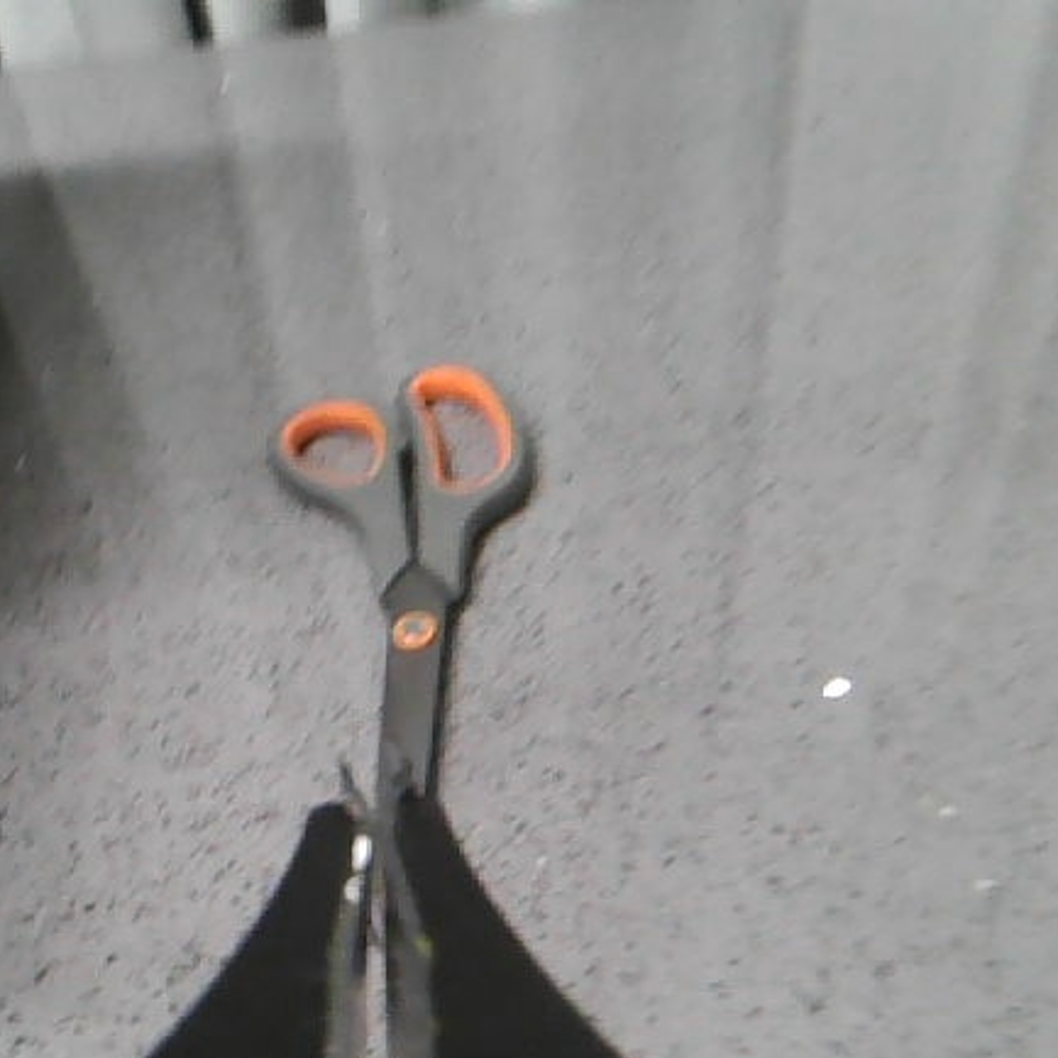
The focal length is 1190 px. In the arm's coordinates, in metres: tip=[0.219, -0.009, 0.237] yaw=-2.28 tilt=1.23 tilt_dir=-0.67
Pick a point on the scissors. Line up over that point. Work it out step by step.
Scissors: pixel (406, 492)
Where the gripper would land: below the picture
Error right in the picture: about -0.002 m
Error up in the picture: about 0.212 m
Picture right, in the arm's axes = (cos(yaw), sin(yaw)) = (cos(-2.28), sin(-2.28)) = (-0.651, -0.759)
Picture up, in the arm's axes = (-sin(yaw), cos(yaw)) = (0.759, -0.651)
Move = error right * picture right + error up * picture up = -0.002 * (-0.651, -0.759) + 0.212 * (0.759, -0.651) = (0.162, -0.136) m
New position = tip + move = (0.219, -0.009) + (0.162, -0.136) = (0.381, -0.145) m
Distance to move = sqrt(0.162^2 + (-0.136)^2) = 0.212 m
Lined up before moving (within 0.02 m)? 0.212 >= 0.02, so no
